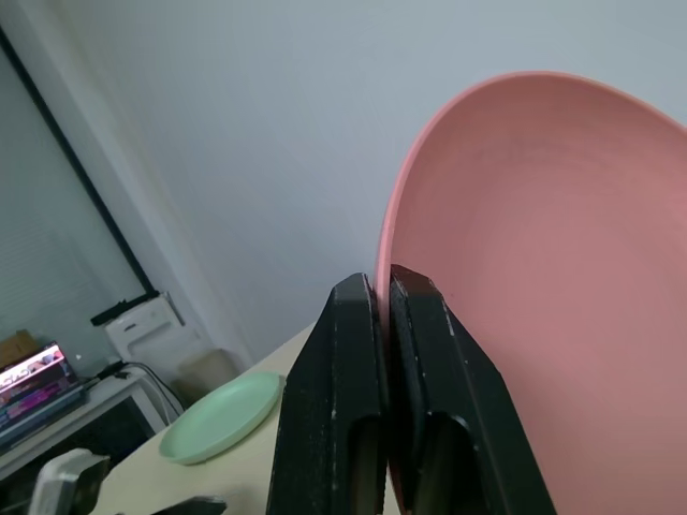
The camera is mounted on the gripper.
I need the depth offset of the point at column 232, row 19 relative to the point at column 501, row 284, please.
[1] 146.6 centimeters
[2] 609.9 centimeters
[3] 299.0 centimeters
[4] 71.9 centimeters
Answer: 4
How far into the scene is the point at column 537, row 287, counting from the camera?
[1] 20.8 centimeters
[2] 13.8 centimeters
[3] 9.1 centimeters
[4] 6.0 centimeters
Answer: 2
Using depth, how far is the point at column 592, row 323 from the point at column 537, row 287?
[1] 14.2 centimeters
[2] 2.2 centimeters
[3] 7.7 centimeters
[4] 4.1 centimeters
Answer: 2
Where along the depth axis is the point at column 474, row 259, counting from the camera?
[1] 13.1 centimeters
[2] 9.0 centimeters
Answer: 1
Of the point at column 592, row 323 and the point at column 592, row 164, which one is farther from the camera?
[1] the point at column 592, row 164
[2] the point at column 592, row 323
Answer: 1
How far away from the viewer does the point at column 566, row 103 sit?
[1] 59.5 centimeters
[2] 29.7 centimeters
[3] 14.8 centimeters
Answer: 3
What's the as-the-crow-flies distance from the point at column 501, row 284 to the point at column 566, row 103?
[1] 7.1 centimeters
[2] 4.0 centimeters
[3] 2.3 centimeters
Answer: 1
